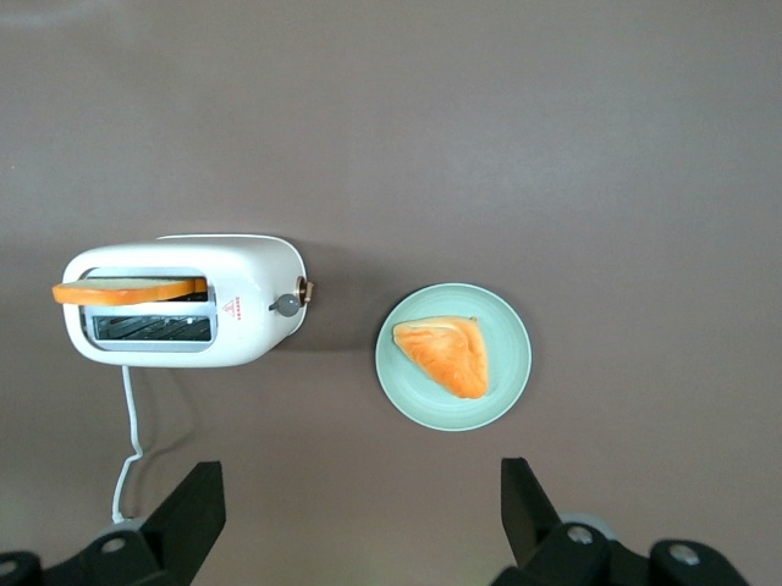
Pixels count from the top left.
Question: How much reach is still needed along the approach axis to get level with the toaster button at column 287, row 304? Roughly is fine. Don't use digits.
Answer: thirty-four centimetres

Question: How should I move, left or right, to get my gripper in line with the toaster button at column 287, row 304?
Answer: left

